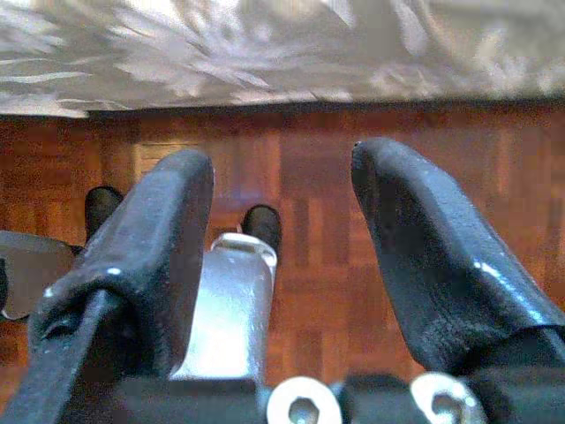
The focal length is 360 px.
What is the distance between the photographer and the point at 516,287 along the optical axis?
5.4cm

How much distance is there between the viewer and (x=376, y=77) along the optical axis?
413 millimetres

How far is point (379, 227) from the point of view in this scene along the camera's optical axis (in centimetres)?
8.5

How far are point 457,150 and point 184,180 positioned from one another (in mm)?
700

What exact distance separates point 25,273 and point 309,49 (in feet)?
1.221

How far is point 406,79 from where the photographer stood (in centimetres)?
42.5

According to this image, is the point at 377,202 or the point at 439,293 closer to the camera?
the point at 439,293

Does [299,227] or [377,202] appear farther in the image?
[299,227]

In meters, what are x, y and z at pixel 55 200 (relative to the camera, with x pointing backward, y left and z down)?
(-0.663, 0.426, -0.014)

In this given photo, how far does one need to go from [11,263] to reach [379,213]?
1.326ft

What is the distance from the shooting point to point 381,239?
0.274 ft

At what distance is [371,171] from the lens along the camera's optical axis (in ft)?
0.286

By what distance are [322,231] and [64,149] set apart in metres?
0.506

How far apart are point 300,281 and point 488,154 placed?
1.436ft

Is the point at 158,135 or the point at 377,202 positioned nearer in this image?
the point at 377,202

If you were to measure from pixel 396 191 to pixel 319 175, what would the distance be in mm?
594

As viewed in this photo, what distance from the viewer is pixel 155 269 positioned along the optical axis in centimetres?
5.8

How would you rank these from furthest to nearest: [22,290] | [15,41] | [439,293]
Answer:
[22,290]
[15,41]
[439,293]

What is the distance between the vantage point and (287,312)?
697 mm

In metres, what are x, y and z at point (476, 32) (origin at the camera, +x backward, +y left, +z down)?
(-0.330, -0.186, -0.167)

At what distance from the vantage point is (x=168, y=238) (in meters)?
0.060

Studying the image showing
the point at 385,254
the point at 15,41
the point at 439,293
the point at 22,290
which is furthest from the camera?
the point at 22,290

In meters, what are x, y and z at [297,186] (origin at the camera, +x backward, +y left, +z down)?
(-0.665, -0.033, -0.040)
